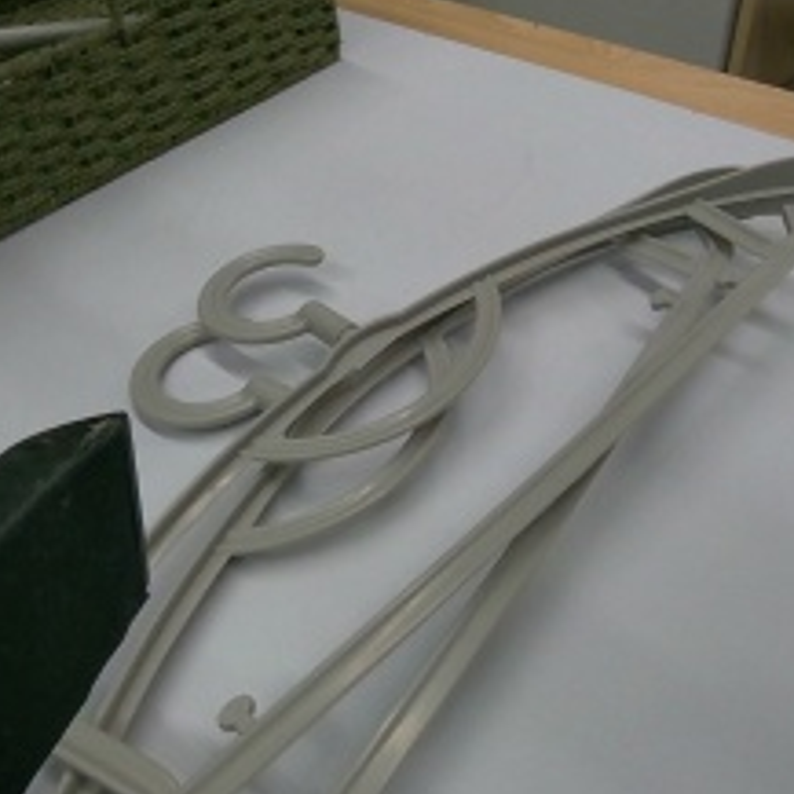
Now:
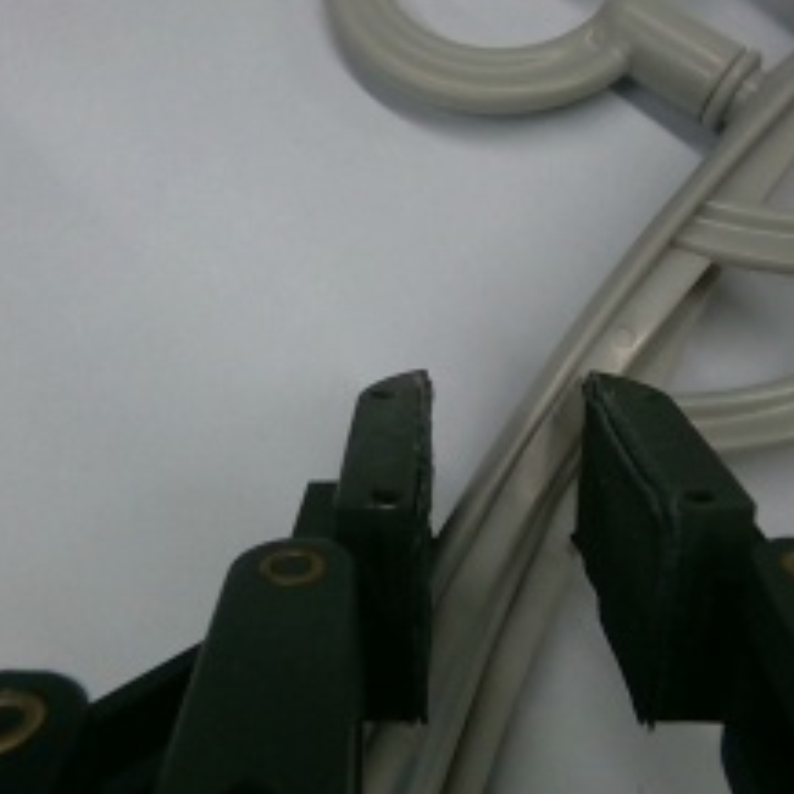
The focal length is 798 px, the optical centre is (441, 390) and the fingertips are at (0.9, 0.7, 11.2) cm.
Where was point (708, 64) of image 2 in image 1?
[282, 397]
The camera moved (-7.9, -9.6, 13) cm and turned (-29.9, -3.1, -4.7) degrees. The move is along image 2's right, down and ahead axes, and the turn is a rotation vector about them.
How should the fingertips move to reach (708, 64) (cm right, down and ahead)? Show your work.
In image 1: (282, 397)
Lens distortion: small
With the camera's turn undone = (282, 397) rotated by (29.9, 3.1, 4.7) degrees = (326, -71)
Shift in x = 326 - 708 = -382 px
Pixels from centre = 326 - 441 = -115 px
Depth = (focal length * move right - pixels from centre * move ahead) / shift = (798 * (-7.9) - (-115) * 13) / (-382) = (-6304.2 - (-1495)) / (-382) = -4809.2 / (-382) = 12.6 cm
Right of the camera = (x - centre x) * depth / focal length = (708 - 441) * 12.6 / 798 = 4.2 cm
Down from the camera = (y - centre y) * depth / focal length = (64 - 390) * 12.6 / 798 = -5.1 cm
From the fingertips = (right, down, depth) - fingertips = (4.2, -5.1, 12.6) - (0.9, 0.7, 11.2) = (3.3, -5.8, 1.4) cm
Between the fingers? no
